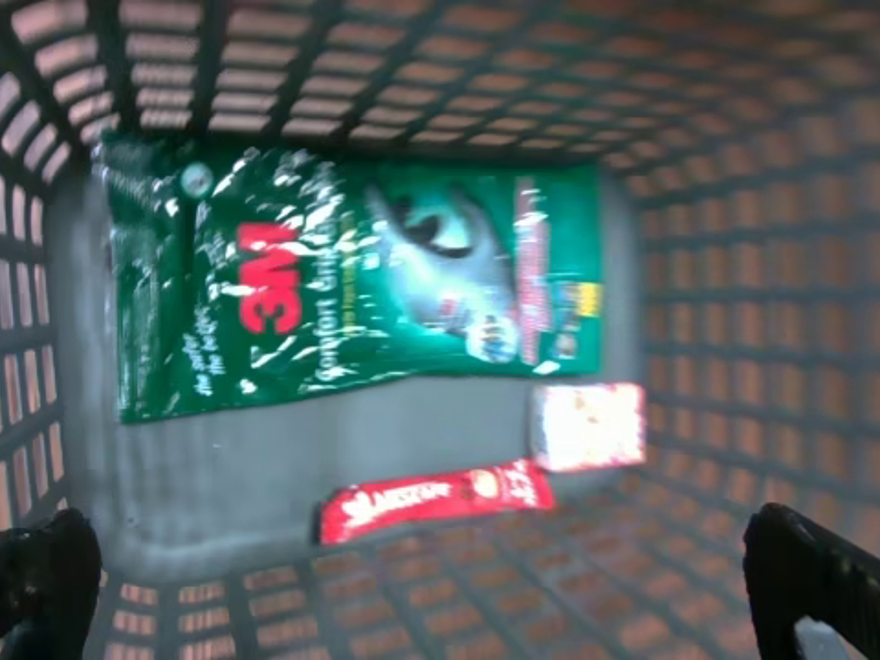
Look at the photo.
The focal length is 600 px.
Prompt: Would the robot find the green pack too wide for its fingers, which open to 30 centimeters? True or false?
Response: false

Prompt: In image coordinates, is the packet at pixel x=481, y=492 located right or left of the green pack?
Response: right

Prompt: Assuming the green pack stays put, should the packet be carried down or up in the picture to reach it?
Response: up

